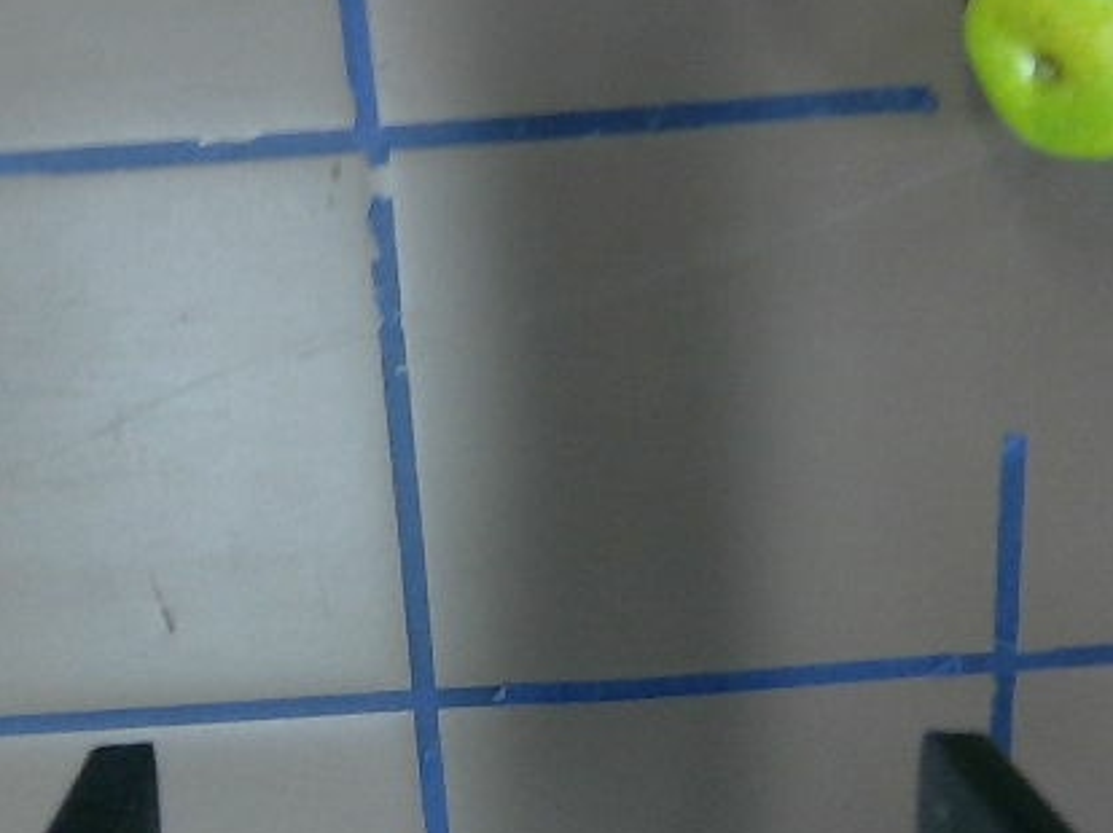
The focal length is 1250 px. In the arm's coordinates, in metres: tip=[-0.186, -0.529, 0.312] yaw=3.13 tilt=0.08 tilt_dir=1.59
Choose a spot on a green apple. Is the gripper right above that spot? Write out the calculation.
Green apple: pixel (1111, 14)
Spot straight below the gripper: (470, 305)
Offset right in the picture ≈ 0.194 m
Offset up in the picture ≈ 0.101 m
Picture right, in the arm's axes = (cos(yaw), sin(yaw)) = (cos(3.13), sin(3.13)) = (-1.000, 0.012)
Picture up, in the arm's axes = (-sin(yaw), cos(yaw)) = (-0.012, -1.000)
Move = offset right · picture right + offset up · picture up = 0.194 · (-1.000, 0.012) + 0.101 · (-0.012, -1.000) = (-0.195, -0.099) m
Target = tip + move = (-0.186, -0.529) + (-0.195, -0.099) = (-0.381, -0.628) m
Length of the move = √((-0.195)² + (-0.099)²) = 0.219 m
Lined up (within 0.02 m)? 0.219 ≥ 0.02, so no
